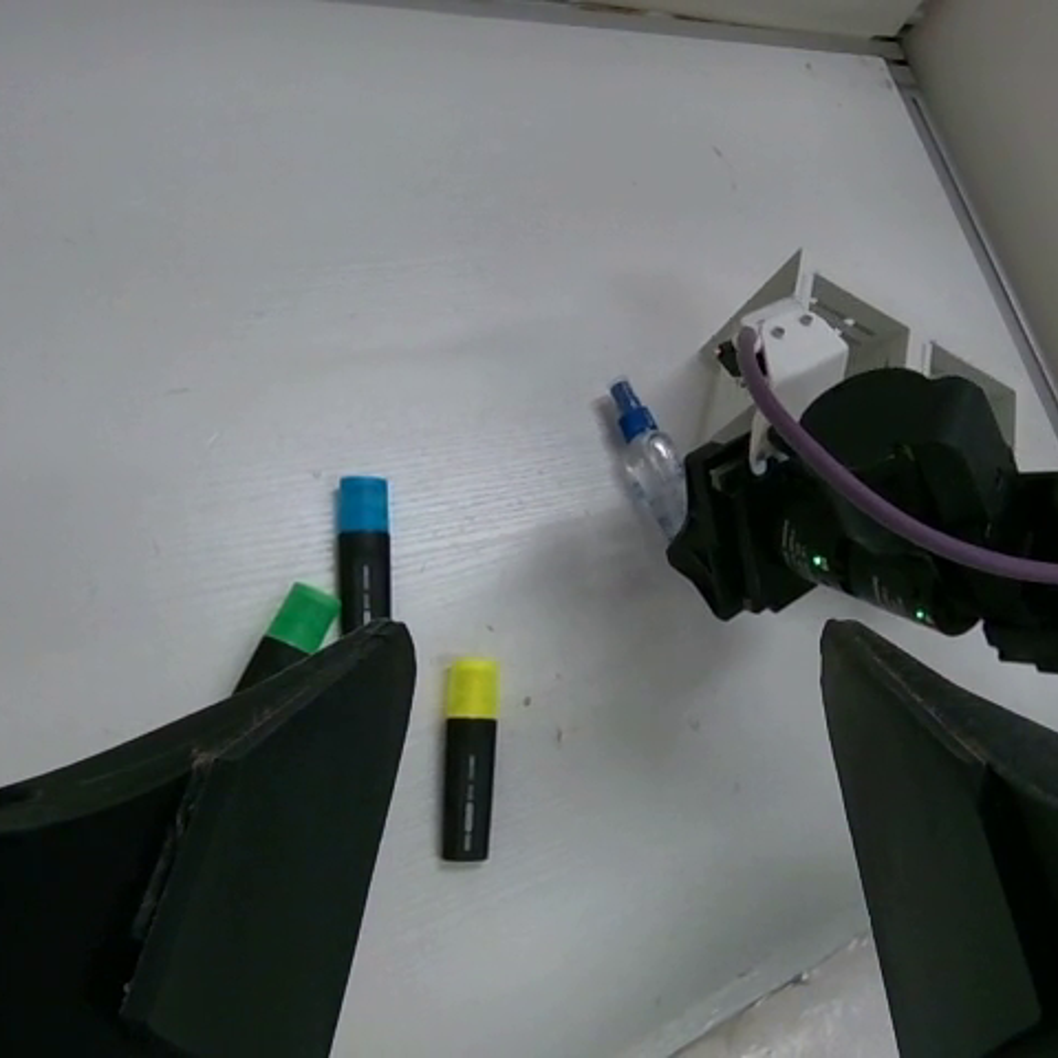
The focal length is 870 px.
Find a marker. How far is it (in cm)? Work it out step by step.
Location: (472, 684)
Opposite edges: (466, 861), (473, 658)
Span in the image = √((473 − 466)² + (861 − 658)²) = 203 px
Real span ≈ 10.3 cm
Distance = focal length × real span ÷ span in the image = 870 × 10.3 ÷ 203 = 44.1 cm
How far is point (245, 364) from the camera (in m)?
0.475
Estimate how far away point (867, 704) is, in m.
0.119
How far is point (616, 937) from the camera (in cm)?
46.8
